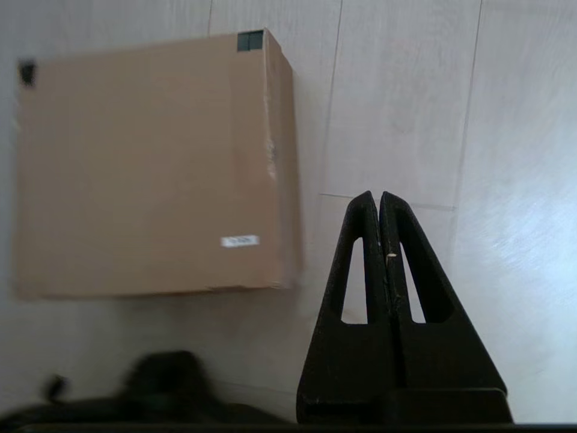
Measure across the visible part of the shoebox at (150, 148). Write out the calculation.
True span ≈ 32.4 cm
Edges: (145, 48), (159, 292)
Span in pixels = √((159 - 145)² + (292 - 48)²) = 244 px
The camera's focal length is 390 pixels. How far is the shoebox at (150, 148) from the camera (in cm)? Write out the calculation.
Depth = focal length × true span / span in pixels = 390 × 32.4 / 244 = 51.8 cm
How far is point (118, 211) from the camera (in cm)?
49.9
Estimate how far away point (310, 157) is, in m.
0.647
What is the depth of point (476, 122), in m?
0.630
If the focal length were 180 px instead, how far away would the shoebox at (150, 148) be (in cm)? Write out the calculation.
Depth = focal length × true span / span in pixels = 180 × 32.4 / 244 = 23.9 cm
